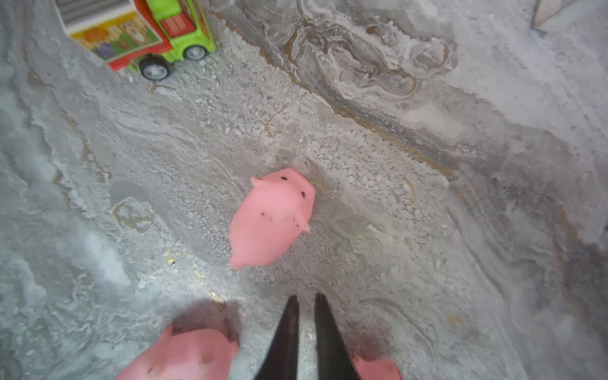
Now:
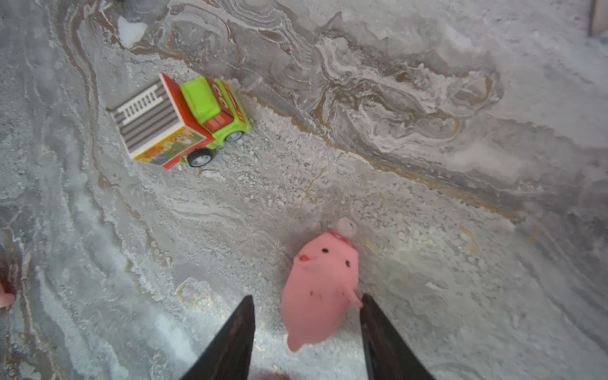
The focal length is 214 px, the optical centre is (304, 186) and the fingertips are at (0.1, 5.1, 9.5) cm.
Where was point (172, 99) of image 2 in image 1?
out of view
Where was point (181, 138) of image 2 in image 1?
[131, 29]
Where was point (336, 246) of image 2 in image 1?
[294, 176]
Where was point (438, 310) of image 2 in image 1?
[374, 250]
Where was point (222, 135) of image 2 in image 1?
[182, 44]
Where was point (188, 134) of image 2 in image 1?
[141, 26]
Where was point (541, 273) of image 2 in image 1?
[464, 226]
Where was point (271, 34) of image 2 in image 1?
out of view
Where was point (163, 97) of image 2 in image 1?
out of view
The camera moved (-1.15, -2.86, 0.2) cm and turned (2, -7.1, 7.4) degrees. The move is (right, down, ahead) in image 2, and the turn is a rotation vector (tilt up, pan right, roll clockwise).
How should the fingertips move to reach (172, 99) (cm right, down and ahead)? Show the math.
Same point in image 1: out of view, so can't triangulate
Estimated depth ≈ 9.2 cm
Right of the camera ≈ -5.7 cm
Down from the camera ≈ -3.5 cm
Offset = (right, down, depth) − fingertips = (-5.7, -3.5, 9.2) − (0.1, 5.1, 9.5) = (-5.8, -8.6, -0.3) cm
Is that point where the fingertips would close? no
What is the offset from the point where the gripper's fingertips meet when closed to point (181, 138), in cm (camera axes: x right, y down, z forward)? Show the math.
Same point in image 1: (131, 29)
Lens distortion: small, but non-square pixels can throw off triangulation
Estimated depth ≈ 9.7 cm
Right of the camera ≈ -5.6 cm
Down from the camera ≈ -2.0 cm
Offset = (right, down, depth) − fingertips = (-5.6, -2.0, 9.7) − (0.1, 5.1, 9.5) = (-5.7, -7.1, 0.2) cm
Is that point where the fingertips would close? no
